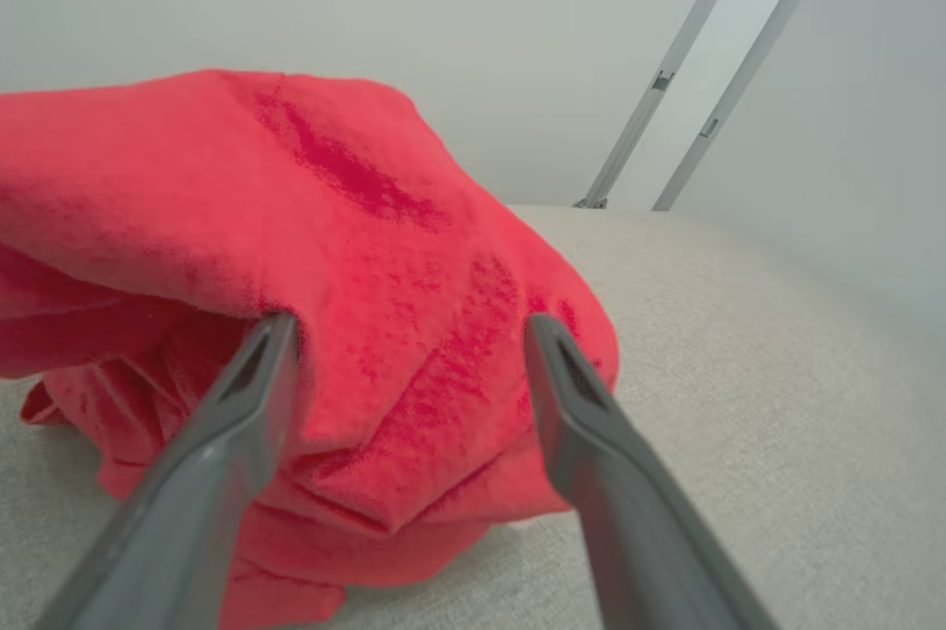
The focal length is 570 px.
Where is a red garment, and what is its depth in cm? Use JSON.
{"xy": [66, 231], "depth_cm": 9.3}
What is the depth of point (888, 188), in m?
0.788
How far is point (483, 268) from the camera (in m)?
0.139
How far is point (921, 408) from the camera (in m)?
0.484
